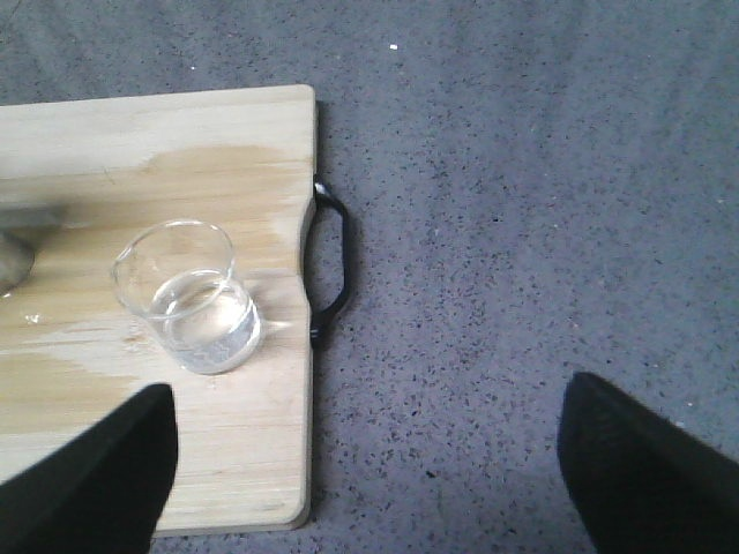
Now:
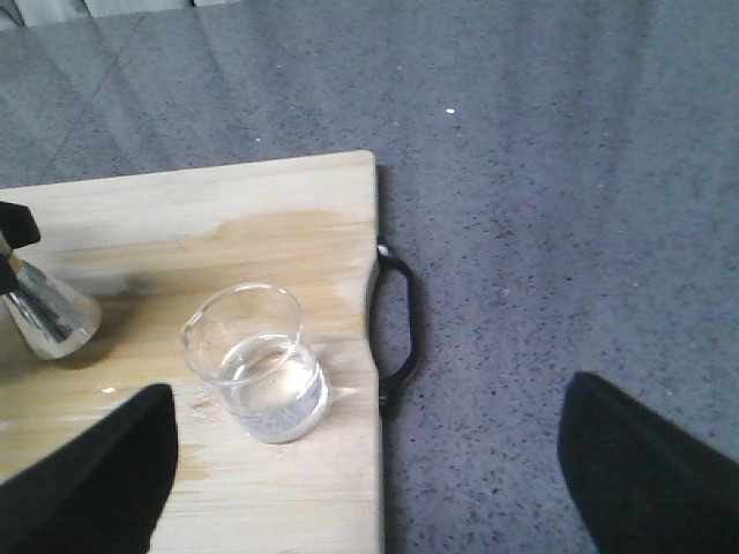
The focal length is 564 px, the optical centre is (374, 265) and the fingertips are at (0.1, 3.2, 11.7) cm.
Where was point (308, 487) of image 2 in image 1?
[240, 414]
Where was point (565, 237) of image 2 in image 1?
[495, 179]
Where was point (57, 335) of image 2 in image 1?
out of view
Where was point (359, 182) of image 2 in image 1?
[298, 118]
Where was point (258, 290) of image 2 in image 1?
[189, 226]
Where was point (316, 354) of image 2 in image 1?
[250, 290]
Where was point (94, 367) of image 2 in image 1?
[20, 302]
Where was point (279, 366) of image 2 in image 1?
[211, 301]
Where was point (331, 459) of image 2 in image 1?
[263, 388]
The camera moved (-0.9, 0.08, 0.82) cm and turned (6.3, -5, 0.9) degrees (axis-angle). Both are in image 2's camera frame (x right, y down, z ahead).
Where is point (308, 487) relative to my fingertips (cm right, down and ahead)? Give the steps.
Same point in image 1: (240, 414)
Lens distortion: small
Corrected for the turn = (240, 414) rotated by (-6.3, 5, -0.9) degrees = (290, 481)
Shift in x = 290 - 308 = -18 px
Pixels from centre = 290 - 374 = -84 px
Depth = (focal length · move right - pixels from centre · move ahead) / shift = (564 · (-0.9) - (-84) · 0.82) / (-18) = (-507.6 - (-68.88)) / (-18) = -438.72 / (-18) = 24.4 cm
Right of the camera = (x - centre x) · depth / focal length = (308 - 374) · 24.4 / 564 = -2.9 cm
Down from the camera = (y - centre y) · depth / focal length = (487 - 265) · 24.4 / 564 = 9.6 cm
From the fingertips = (right, down, depth) - fingertips = (-2.9, 9.6, 24.4) - (0.1, 3.2, 11.7) = (-3.0, 6.4, 12.7) cm
Would the fingertips close on that exact spot? no
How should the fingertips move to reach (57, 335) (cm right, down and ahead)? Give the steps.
Same point in image 1: out of view, so can't triangulate
Estimated depth ≈ 28.6 cm
Right of the camera ≈ -15.9 cm
Down from the camera ≈ 3.5 cm
From the fingertips = (right, down, depth) - fingertips = (-15.9, 3.5, 28.6) - (0.1, 3.2, 11.7) = (-16.0, 0.3, 16.9) cm
Would the fingertips close on that exact spot? no
